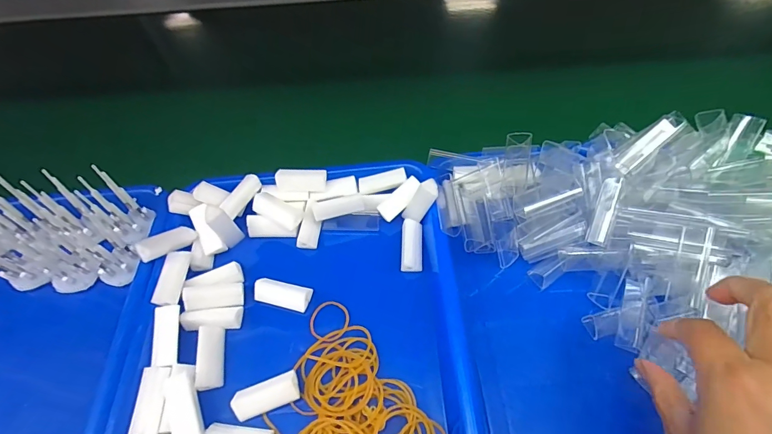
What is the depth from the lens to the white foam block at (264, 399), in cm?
28.1
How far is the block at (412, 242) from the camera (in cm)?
34.2
